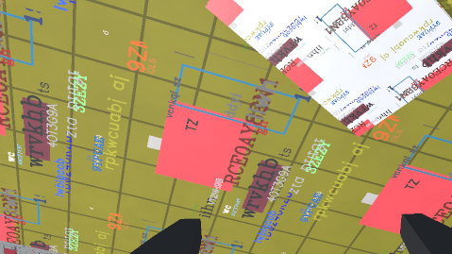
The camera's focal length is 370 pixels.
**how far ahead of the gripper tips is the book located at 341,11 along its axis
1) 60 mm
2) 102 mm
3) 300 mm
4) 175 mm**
4) 175 mm

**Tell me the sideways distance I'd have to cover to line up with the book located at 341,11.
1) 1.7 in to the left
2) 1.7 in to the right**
2) 1.7 in to the right

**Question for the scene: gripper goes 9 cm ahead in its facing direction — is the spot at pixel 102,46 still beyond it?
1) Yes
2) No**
1) Yes

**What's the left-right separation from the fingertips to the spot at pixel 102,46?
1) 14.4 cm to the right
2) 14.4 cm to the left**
2) 14.4 cm to the left

